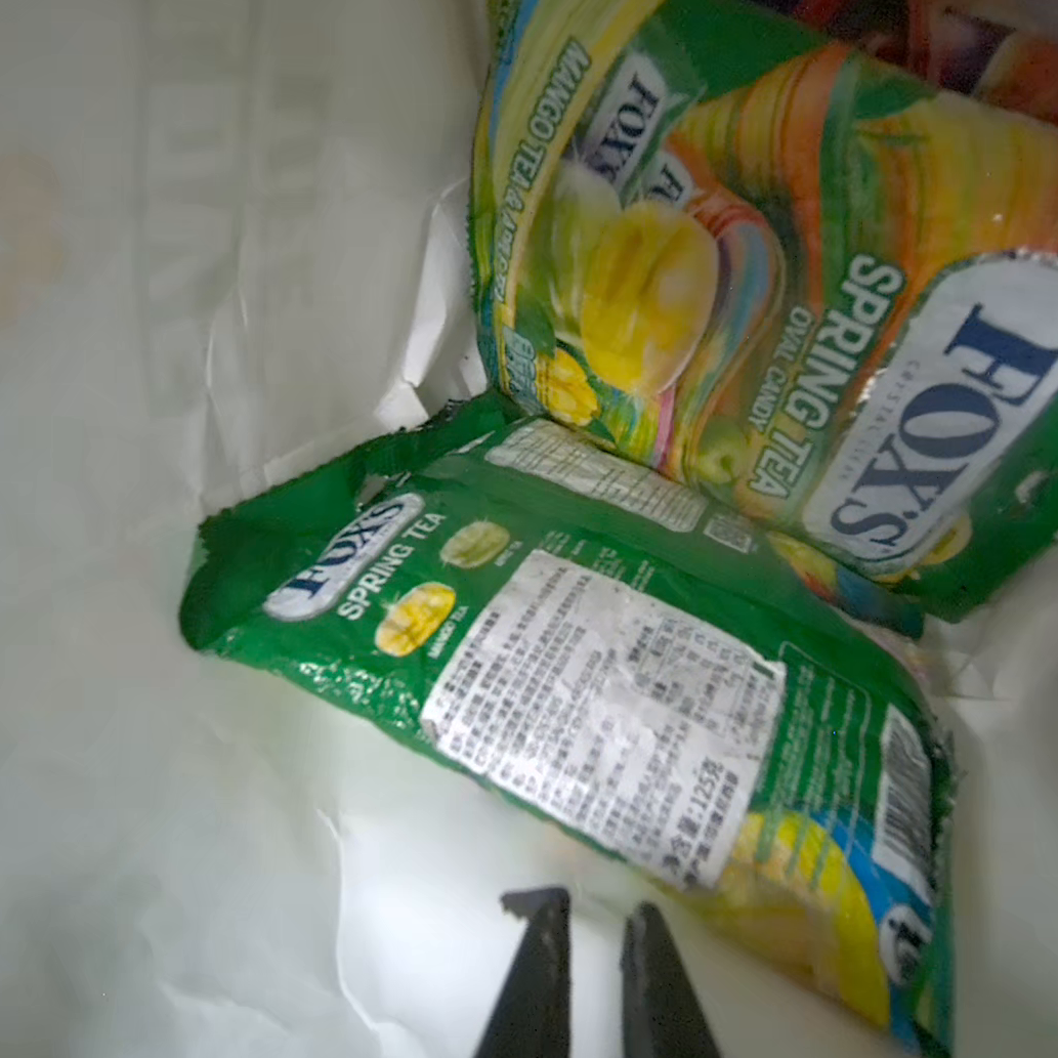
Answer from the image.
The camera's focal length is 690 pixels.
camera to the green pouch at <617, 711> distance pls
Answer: Depth: 12.9 cm.
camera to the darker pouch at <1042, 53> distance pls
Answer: Depth: 14.4 cm.
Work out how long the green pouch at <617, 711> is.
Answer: 15.8 cm end to end.
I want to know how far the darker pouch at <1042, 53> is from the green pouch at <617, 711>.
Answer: Roughly 15.5 cm.
